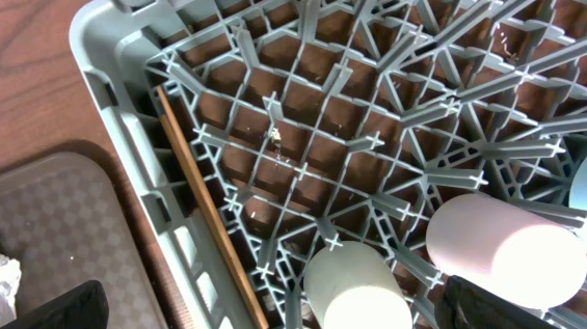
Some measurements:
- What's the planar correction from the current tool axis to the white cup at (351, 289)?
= right 2.2 inches / down 3.2 inches
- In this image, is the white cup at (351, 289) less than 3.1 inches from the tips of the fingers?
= no
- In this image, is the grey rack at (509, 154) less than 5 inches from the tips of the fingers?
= no
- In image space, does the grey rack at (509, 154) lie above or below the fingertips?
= above
